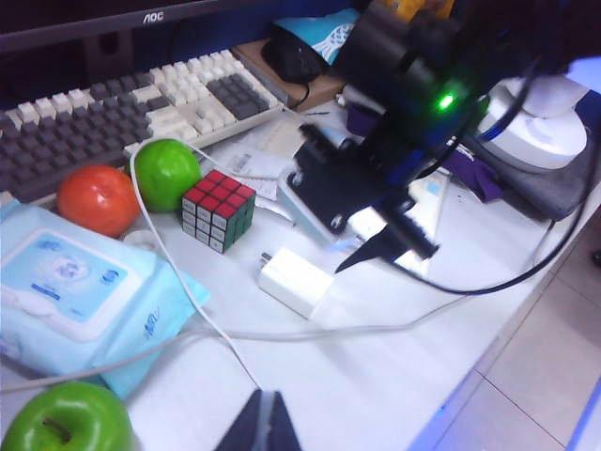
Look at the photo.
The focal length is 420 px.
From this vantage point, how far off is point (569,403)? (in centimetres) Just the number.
129.4

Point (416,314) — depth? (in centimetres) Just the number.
48.3

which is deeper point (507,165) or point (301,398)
point (507,165)

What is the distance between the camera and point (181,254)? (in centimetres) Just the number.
47.2

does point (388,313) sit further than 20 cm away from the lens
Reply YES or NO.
YES.

